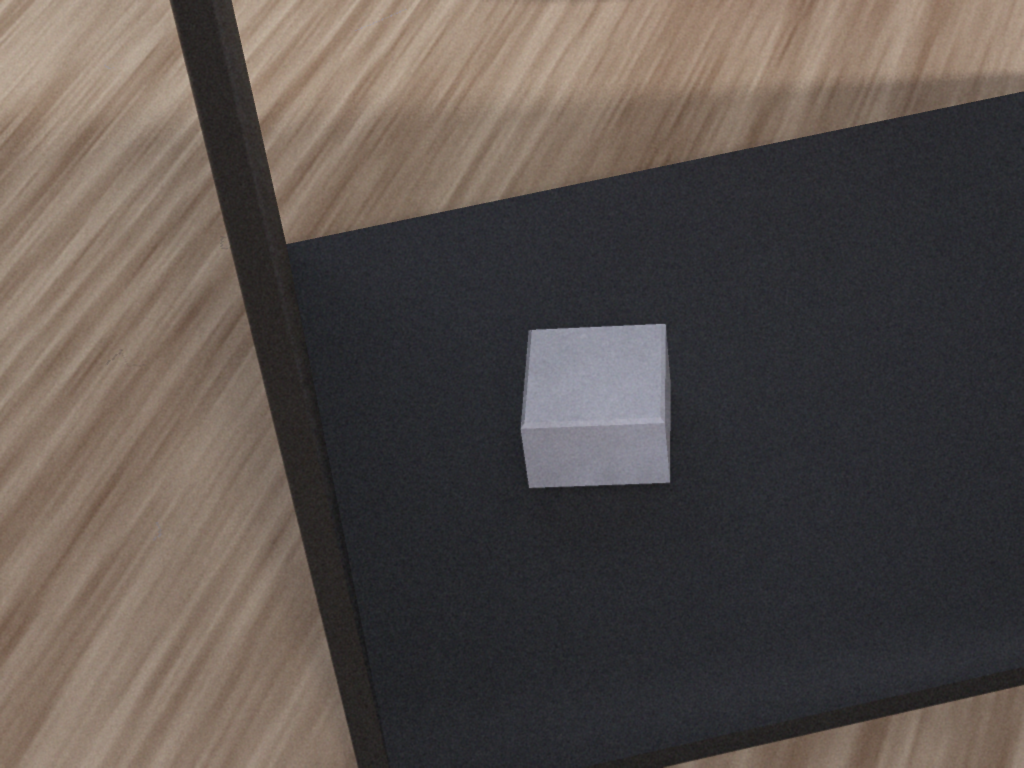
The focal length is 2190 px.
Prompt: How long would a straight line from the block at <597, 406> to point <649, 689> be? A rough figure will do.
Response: 0.06 m

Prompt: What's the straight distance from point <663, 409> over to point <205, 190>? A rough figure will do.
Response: 0.16 m

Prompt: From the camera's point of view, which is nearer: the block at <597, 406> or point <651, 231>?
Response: The block at <597, 406>

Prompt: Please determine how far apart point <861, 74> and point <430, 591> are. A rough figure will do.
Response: 0.20 m

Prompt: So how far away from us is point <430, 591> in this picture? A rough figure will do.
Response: 0.42 m

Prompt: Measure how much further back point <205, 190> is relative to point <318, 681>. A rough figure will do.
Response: 0.12 m

